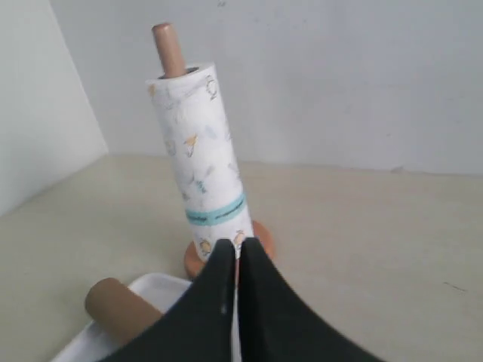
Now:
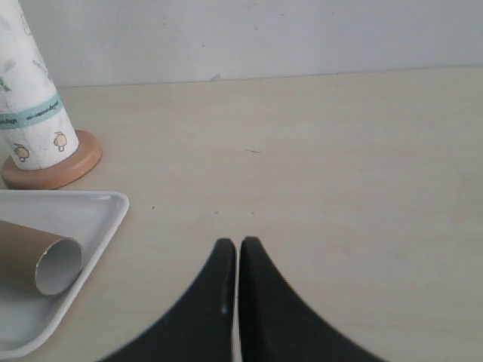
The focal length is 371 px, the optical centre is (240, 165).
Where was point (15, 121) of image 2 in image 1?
[205, 220]
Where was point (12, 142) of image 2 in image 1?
[199, 237]
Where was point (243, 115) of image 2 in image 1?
[437, 228]
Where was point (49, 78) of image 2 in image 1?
[239, 177]
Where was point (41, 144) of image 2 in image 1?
hidden
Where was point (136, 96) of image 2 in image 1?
[308, 182]
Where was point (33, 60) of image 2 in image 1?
[229, 164]
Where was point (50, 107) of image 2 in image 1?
[236, 207]
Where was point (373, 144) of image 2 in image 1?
out of view
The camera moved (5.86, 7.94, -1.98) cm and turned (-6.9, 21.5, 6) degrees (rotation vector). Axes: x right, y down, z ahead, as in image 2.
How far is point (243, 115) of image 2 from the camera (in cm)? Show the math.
Same point in image 1: (437, 228)
Lens distortion: small
Corrected for the turn = (437, 228) rotated by (6.9, -21.5, -6) degrees = (284, 166)
Disparity in y = 166 - 115 = 51 px
Pixels from centre = 166 - 165 = 1 px
Depth = (focal length * move down - pixels from centre * move ahead) / disparity = (371 * 7.94 - 1 * (-1.98)) / 51 = (2945.74 - (-1.98)) / 51 = 2947.72 / 51 = 57.8 cm
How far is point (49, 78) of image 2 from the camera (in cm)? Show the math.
Same point in image 1: (239, 177)
Lens distortion: small
Corrected for the turn = (239, 177) rotated by (6.9, -21.5, -6) degrees = (91, 139)
Disparity in y = 139 - 78 = 61 px
Pixels from centre = 139 - 165 = -26 px
Depth = (focal length * move down - pixels from centre * move ahead) / disparity = (371 * 7.94 - (-26) * (-1.98)) / 61 = (2945.74 - 51.48) / 61 = 2894.26 / 61 = 47.4 cm
